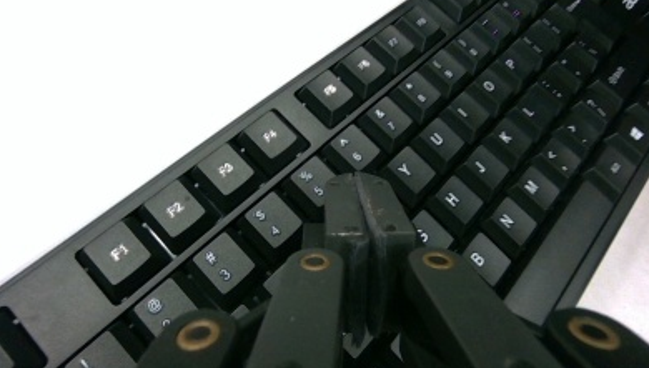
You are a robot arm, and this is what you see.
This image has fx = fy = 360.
Measured from the camera, the point at (x=638, y=188) sits behind the point at (x=240, y=285) by 4 cm.
Of the point at (x=87, y=54) and the point at (x=213, y=270), nearest the camera position is the point at (x=213, y=270).
The point at (x=17, y=15) sits deeper in the scene than the point at (x=375, y=287), by 7 cm.
Along the camera's viewing axis, the point at (x=535, y=177) is 13 cm out.
